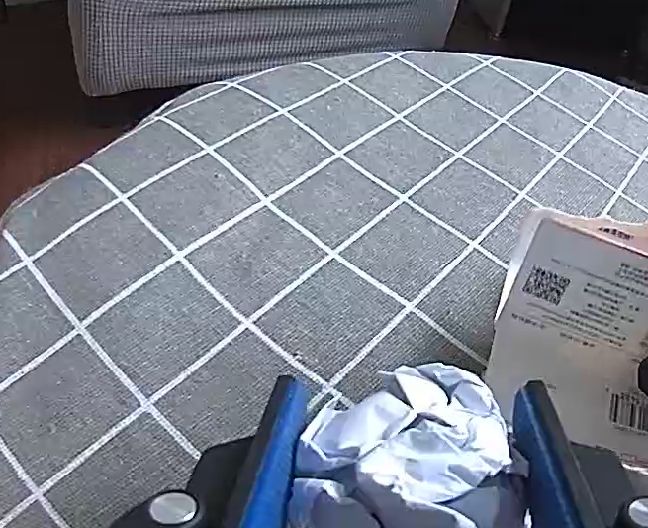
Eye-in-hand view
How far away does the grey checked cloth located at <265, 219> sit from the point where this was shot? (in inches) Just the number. 8.3
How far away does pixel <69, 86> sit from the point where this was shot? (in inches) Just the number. 43.8
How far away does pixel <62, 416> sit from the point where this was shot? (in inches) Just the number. 6.0
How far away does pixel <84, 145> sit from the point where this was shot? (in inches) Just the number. 39.5
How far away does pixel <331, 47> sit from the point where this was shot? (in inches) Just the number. 39.5
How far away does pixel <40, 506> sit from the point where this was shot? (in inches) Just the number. 5.4
